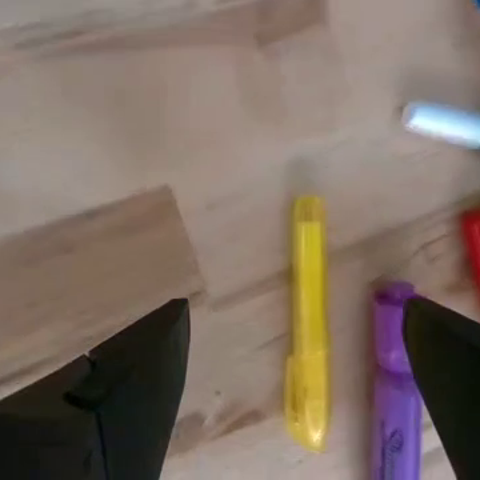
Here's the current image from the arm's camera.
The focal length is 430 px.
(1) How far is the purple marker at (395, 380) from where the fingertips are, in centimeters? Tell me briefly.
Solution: The purple marker at (395, 380) is 6.3 cm away.
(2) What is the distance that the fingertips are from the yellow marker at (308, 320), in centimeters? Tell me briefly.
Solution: That's about 3.7 cm.
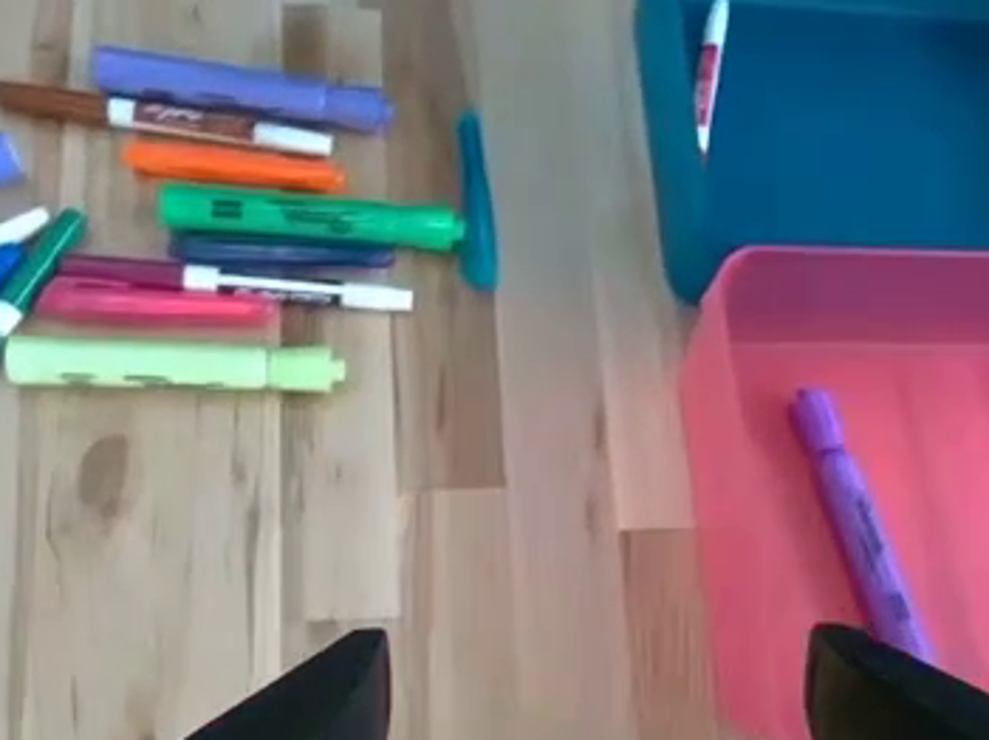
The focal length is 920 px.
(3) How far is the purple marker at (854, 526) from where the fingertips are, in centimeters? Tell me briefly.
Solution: The purple marker at (854, 526) is 29.0 cm away.
